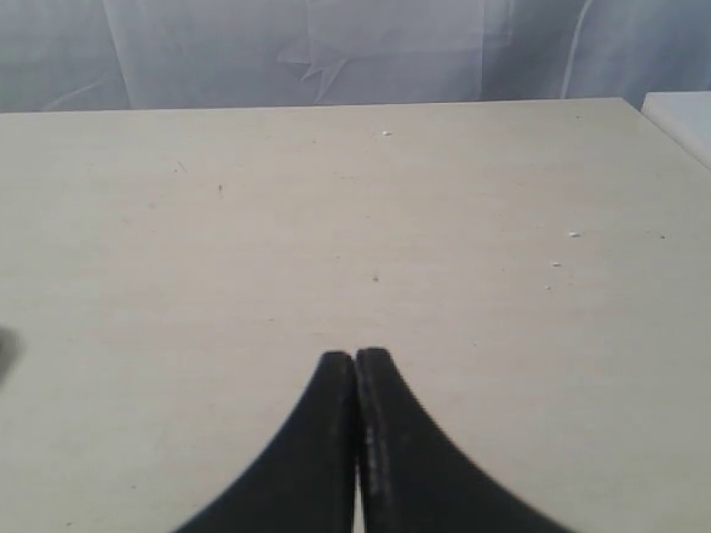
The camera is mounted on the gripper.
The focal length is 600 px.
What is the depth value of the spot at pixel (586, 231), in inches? ~18.9in.
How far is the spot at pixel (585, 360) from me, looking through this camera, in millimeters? ~369mm.
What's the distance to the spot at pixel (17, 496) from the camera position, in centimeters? ~29.5cm.
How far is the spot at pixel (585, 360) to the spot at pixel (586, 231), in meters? ~0.146m.
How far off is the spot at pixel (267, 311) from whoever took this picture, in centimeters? ~40.1cm.
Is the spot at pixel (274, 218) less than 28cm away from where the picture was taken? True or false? False.
